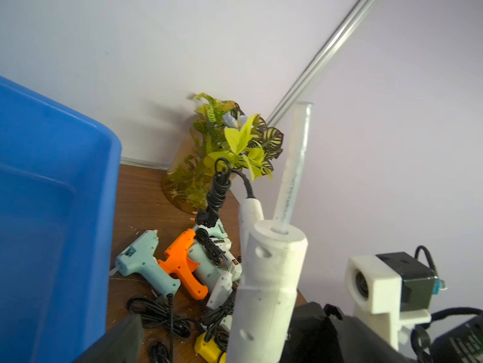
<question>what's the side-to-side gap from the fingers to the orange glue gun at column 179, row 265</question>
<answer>Left: 0.108 m</answer>
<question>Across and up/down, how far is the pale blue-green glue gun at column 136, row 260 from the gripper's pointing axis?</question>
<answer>Left: 0.166 m and down: 0.148 m</answer>
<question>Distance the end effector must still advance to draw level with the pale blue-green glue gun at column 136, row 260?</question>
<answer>0.204 m</answer>
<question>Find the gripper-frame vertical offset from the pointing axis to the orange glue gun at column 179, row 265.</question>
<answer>Down: 0.191 m</answer>
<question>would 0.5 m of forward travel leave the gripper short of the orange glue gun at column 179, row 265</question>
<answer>No</answer>
